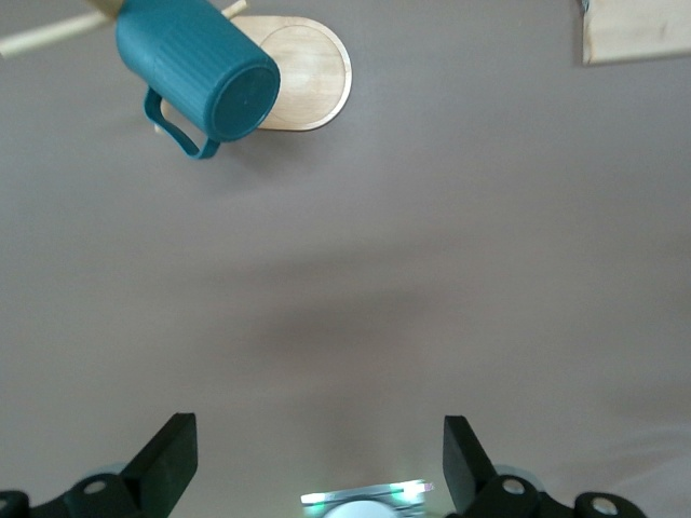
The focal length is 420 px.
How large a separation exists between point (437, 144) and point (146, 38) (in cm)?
38.8

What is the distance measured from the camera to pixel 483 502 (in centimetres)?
9.9

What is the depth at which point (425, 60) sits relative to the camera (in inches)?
21.60

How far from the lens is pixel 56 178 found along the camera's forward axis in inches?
22.06

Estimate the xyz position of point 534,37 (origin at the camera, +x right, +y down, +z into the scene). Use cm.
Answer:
(24.6, -29.9, 54.8)

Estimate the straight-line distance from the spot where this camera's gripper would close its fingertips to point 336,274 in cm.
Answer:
45.0

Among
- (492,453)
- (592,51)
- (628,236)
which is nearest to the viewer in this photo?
(592,51)

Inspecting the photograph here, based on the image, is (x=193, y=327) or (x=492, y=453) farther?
(x=492, y=453)

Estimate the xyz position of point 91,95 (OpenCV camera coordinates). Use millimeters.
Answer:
(-335, -218, 539)

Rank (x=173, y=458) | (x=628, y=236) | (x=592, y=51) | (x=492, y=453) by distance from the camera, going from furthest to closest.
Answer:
(x=492, y=453) → (x=628, y=236) → (x=592, y=51) → (x=173, y=458)

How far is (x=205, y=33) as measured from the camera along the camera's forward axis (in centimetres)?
29.1

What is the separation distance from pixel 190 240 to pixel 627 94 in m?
0.640

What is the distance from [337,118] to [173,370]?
1.458ft

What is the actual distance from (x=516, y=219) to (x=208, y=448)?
595 millimetres

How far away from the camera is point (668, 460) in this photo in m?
0.719

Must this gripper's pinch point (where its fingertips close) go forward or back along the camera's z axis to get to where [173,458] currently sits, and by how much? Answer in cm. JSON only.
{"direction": "back", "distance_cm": 3.4}

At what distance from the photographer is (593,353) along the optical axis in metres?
0.663

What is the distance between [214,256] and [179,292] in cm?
7.6

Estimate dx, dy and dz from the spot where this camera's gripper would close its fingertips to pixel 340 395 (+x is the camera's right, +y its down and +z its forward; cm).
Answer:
(-0.3, 14.6, 49.4)

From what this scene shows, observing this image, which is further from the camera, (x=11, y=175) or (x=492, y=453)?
(x=492, y=453)

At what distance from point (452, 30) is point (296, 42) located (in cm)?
20.4

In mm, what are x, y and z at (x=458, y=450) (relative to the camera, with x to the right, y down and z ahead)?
(34, 57, 128)

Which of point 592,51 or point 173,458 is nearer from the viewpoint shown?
point 173,458

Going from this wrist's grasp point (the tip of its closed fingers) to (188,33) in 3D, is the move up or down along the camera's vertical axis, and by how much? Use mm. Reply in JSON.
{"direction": "up", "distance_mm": 222}

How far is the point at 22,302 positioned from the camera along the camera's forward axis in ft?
1.961

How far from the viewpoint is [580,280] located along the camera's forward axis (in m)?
0.632

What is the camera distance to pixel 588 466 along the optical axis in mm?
715
